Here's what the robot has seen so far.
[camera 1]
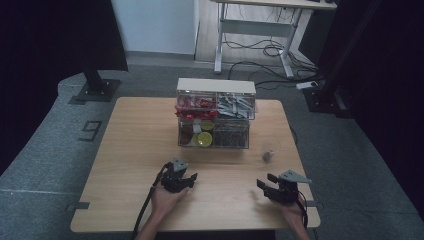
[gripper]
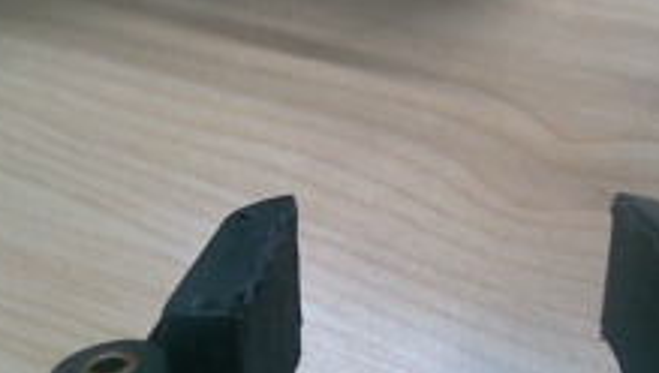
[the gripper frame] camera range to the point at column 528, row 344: 5.2 inches
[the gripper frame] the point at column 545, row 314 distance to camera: 5.4 inches
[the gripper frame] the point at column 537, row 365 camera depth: 5.1 inches
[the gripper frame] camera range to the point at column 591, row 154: 6.4 inches
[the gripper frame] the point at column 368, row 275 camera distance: 6.1 inches
